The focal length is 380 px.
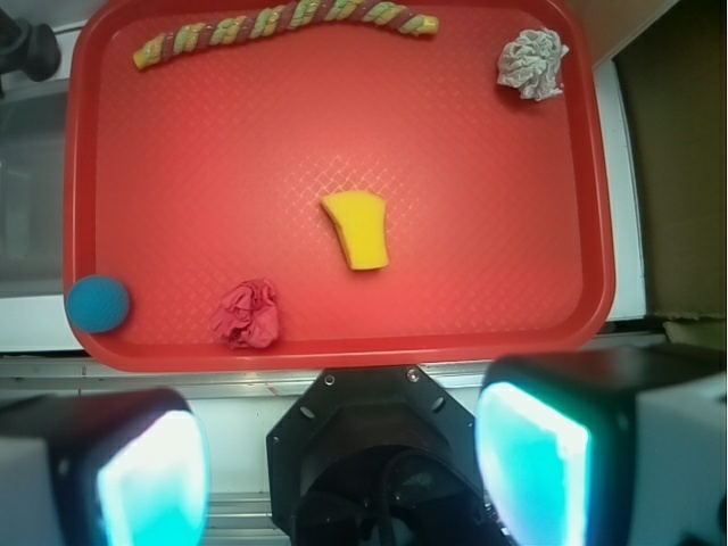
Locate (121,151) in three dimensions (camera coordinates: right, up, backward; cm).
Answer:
(-17.7, 9.9, -28.5)

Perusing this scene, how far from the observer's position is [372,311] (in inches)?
11.22

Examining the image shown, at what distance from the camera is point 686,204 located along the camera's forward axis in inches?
10.00

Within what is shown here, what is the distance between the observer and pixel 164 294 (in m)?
0.282

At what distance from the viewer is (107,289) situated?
0.845 feet

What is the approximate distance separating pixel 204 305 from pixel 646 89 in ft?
1.287

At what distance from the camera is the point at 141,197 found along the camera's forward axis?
11.19 inches

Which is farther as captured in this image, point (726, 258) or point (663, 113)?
point (663, 113)

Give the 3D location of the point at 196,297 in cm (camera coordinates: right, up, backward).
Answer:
(-11.3, -1.5, -28.2)

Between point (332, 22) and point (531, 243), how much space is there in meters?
0.238

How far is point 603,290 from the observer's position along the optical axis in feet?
0.897

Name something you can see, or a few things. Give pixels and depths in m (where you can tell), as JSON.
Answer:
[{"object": "red crumpled paper ball", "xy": [245, 314], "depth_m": 0.262}, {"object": "red tray", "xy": [102, 171], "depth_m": 0.284}, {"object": "striped twisted rope", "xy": [284, 26]}, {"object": "white paper", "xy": [534, 64], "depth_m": 0.255}, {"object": "blue ball", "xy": [96, 303], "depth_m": 0.252}, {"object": "yellow sponge", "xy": [356, 231], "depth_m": 0.272}]

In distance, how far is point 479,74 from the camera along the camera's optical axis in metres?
0.294

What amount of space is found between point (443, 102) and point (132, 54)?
255 millimetres

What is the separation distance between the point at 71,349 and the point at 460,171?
336 mm

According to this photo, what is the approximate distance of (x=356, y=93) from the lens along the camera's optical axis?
0.291m
